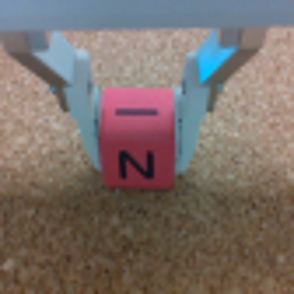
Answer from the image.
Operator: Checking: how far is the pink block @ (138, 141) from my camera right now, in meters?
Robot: 0.164 m, roughly.
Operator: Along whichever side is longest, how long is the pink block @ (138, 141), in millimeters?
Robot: Probably 48 mm.
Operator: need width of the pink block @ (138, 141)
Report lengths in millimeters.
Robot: roughly 33 mm
